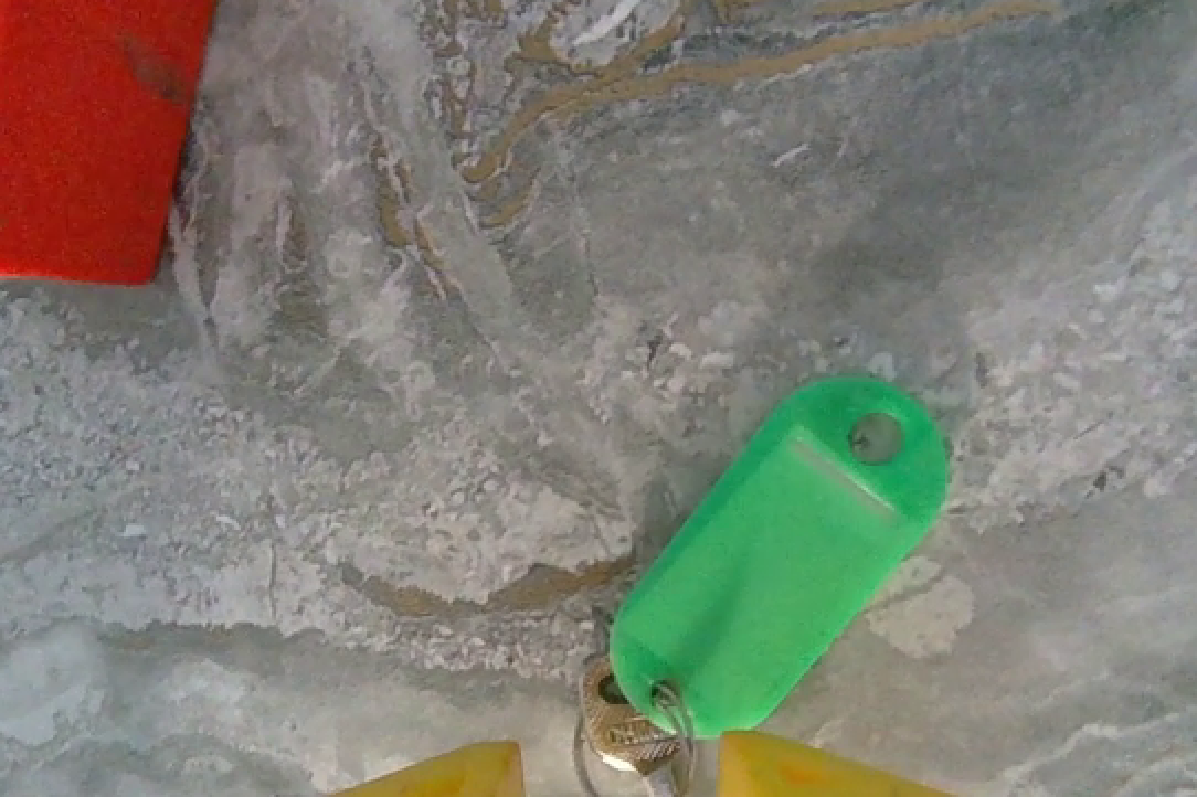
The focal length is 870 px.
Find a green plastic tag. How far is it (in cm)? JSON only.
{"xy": [787, 553], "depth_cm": 9.9}
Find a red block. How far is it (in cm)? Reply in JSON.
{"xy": [47, 89], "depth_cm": 9.1}
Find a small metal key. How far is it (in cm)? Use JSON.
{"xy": [639, 736], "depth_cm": 10.9}
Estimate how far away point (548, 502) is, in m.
0.11
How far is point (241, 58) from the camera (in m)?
0.11
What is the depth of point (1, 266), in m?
0.09
